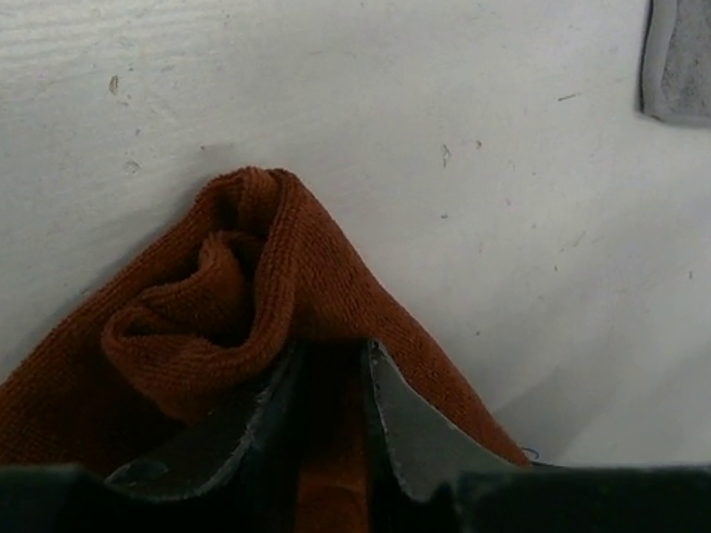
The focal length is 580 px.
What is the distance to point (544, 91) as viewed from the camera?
0.676 ft

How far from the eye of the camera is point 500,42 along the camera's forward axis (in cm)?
19.0

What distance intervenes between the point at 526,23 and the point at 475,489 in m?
0.194

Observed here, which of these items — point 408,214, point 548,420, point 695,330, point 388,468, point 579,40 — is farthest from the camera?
point 695,330

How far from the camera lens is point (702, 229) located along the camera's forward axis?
293mm

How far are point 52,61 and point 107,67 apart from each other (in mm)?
11

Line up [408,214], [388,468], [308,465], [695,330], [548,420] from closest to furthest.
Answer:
[388,468] → [308,465] → [408,214] → [548,420] → [695,330]

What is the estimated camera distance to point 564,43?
0.207 metres

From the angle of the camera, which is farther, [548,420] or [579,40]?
[548,420]

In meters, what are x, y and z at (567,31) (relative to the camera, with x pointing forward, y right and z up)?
(0.206, 0.078, 0.086)

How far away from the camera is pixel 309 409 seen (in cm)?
14.2

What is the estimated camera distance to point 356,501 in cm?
15.9

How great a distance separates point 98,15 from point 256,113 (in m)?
0.042

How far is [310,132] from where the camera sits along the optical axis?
15.8 cm

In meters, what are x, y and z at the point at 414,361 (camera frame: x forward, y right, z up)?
(0.157, 0.016, -0.026)

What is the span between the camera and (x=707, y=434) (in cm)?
34.8

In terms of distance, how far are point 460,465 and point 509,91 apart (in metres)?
0.154

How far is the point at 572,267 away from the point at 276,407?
173 millimetres

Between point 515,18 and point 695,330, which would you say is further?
point 695,330

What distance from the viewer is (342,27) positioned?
0.513ft

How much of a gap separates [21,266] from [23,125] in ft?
0.099

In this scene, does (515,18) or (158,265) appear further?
(515,18)

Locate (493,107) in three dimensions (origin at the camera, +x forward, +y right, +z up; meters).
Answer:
(0.194, 0.047, 0.054)
